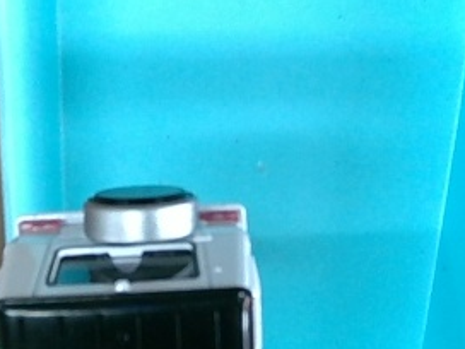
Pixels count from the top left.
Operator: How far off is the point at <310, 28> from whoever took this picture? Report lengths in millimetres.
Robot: 348 millimetres
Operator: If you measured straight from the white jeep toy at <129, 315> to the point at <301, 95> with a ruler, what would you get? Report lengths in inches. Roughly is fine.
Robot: 10 inches
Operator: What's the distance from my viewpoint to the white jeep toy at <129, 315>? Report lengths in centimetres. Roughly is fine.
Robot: 11 centimetres
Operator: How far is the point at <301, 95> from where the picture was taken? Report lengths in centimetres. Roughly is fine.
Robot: 36 centimetres
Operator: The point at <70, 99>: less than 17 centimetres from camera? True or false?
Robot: false
